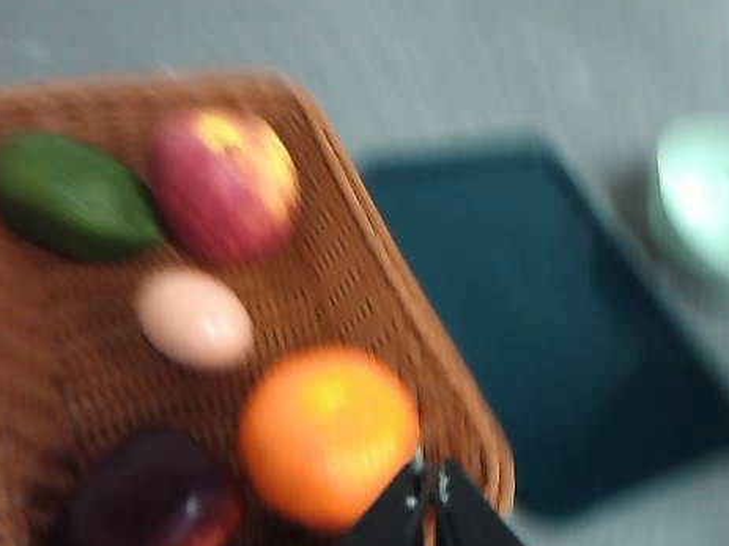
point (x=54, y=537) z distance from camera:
270 mm
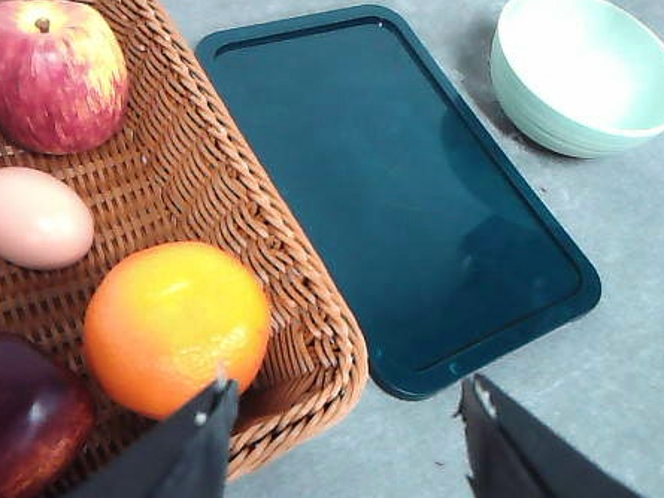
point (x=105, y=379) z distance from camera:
275 mm
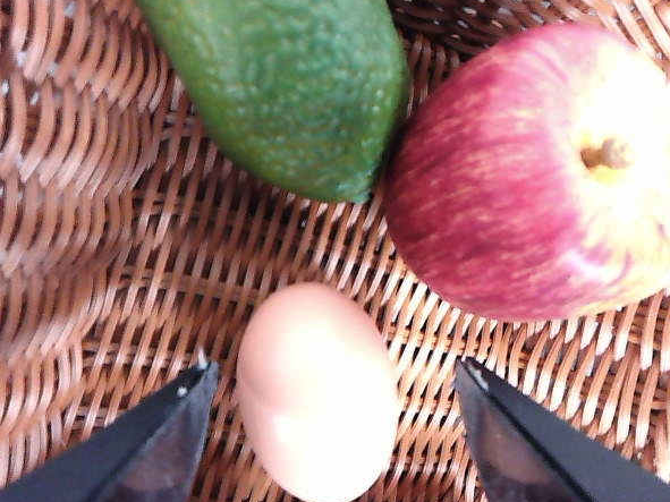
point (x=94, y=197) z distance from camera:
133 mm
